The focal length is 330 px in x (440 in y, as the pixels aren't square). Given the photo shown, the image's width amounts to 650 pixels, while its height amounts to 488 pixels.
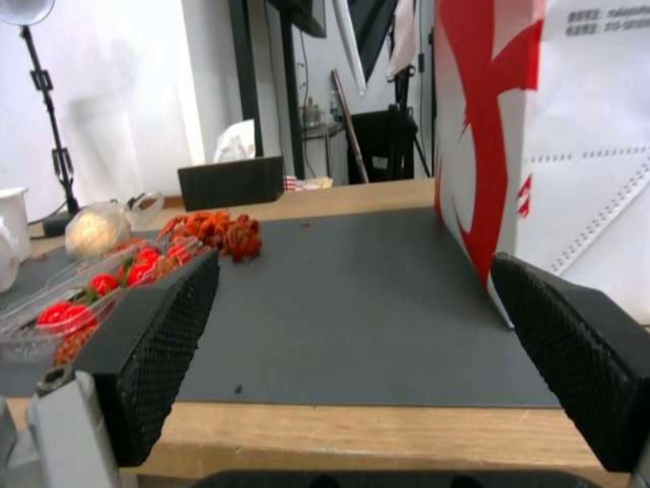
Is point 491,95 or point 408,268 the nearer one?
point 491,95

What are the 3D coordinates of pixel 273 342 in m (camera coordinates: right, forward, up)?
(-0.044, 0.278, -0.062)

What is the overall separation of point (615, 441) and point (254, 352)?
0.236 m

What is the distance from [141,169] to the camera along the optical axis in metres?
0.878

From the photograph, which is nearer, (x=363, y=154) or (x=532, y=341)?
(x=532, y=341)

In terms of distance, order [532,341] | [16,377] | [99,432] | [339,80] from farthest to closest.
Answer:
[339,80] > [16,377] > [532,341] > [99,432]

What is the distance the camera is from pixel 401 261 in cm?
38.0

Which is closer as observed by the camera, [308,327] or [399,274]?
[308,327]

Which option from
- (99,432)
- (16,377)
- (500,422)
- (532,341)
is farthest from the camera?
(16,377)

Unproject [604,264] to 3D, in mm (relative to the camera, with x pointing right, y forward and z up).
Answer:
(195, 229, -11)

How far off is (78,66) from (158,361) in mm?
1065

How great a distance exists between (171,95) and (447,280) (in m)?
0.762

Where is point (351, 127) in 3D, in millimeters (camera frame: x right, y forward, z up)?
(205, 2586, 689)

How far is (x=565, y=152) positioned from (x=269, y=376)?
234mm

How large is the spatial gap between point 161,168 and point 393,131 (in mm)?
1600

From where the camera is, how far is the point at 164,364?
0.083 metres

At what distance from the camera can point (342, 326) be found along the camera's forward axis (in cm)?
28.4

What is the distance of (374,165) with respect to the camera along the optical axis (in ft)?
8.771

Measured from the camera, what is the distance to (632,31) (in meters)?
0.202

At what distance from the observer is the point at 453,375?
0.217 m

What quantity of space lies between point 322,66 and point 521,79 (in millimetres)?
2652

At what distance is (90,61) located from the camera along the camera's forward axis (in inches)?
33.78

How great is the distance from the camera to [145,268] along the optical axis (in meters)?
0.375
